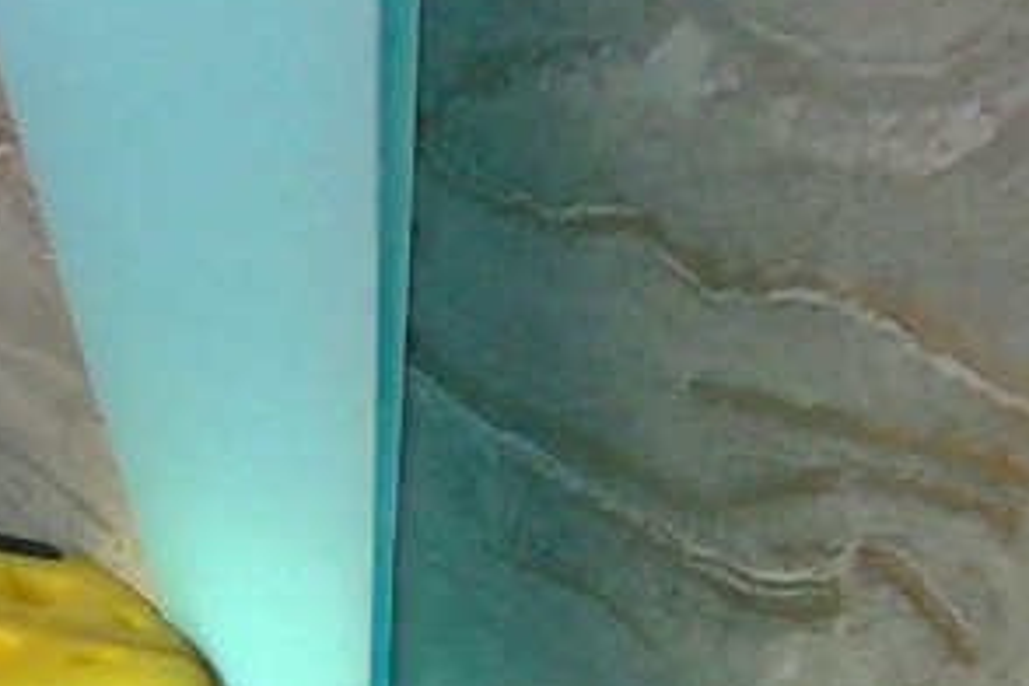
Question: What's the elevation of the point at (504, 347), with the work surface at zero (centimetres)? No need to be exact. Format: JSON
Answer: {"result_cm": 0}

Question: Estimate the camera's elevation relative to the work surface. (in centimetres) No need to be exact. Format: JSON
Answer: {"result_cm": 7}

